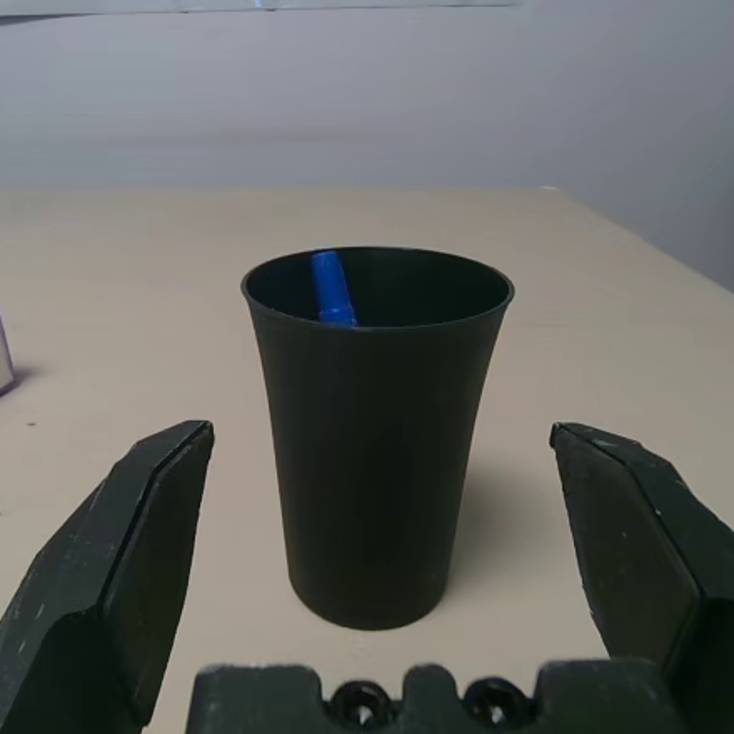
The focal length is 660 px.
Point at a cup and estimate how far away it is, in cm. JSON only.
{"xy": [376, 437], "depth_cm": 18.6}
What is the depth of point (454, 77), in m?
1.293
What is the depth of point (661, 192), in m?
1.387
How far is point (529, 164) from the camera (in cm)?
136.7
